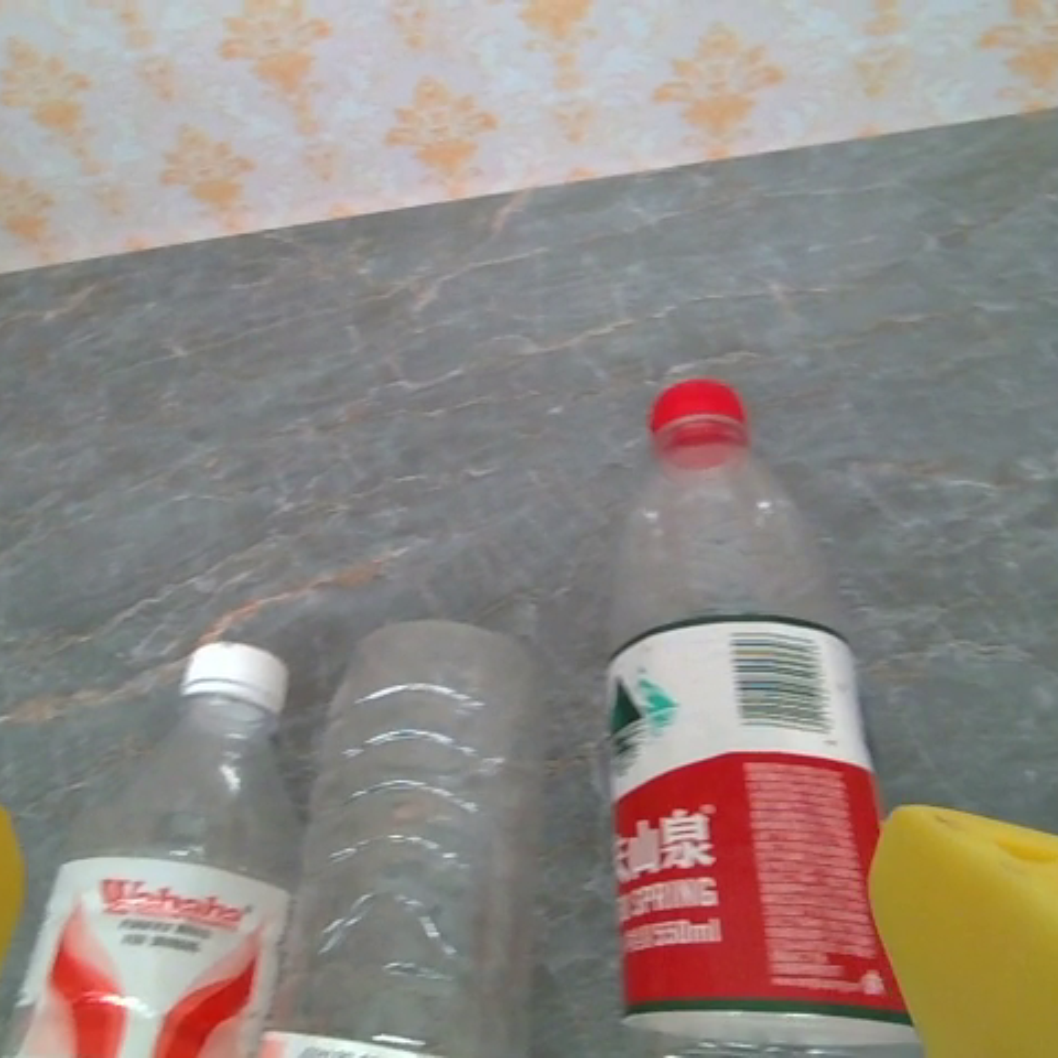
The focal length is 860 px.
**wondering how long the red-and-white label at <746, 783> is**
Approx. 3.5 inches.

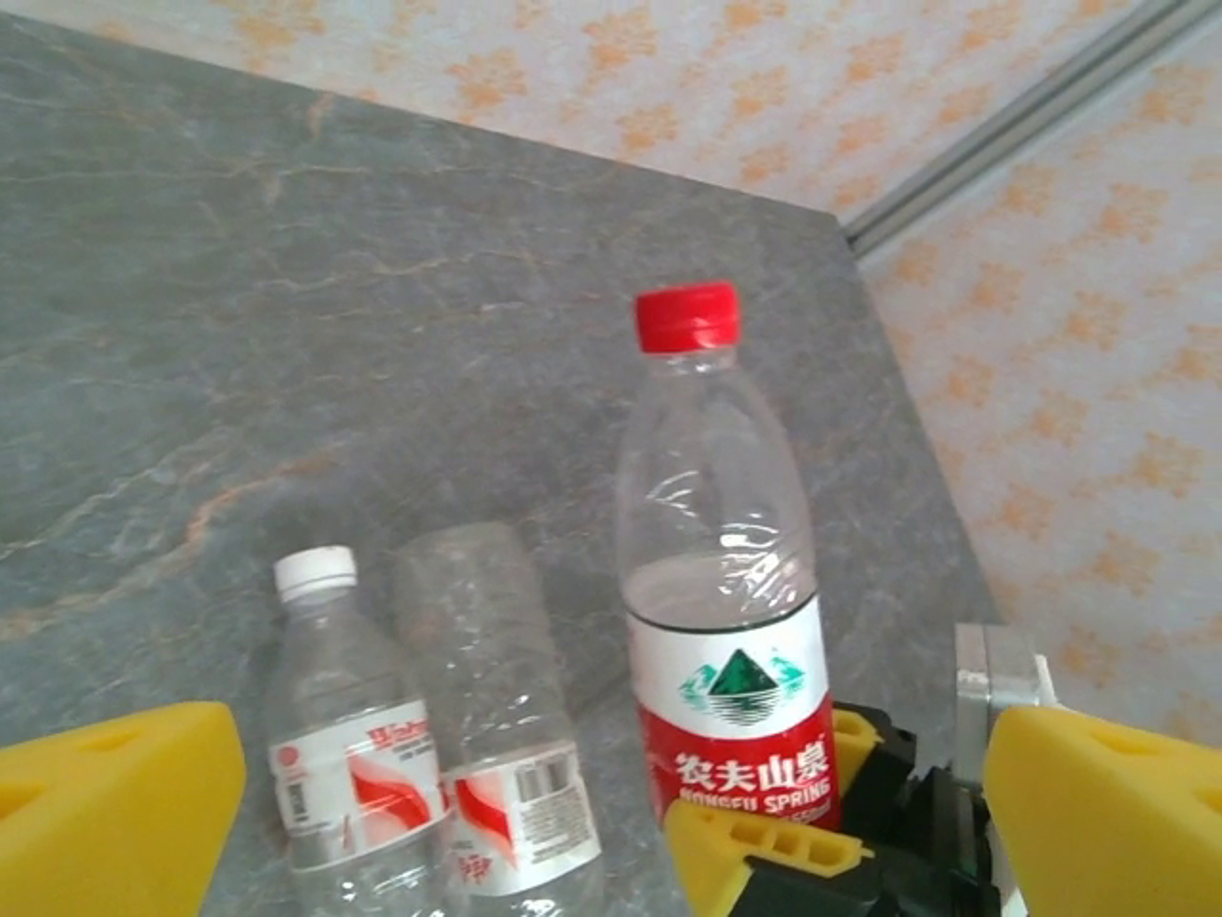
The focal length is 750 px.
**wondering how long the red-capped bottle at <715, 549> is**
Approx. 6.6 inches.

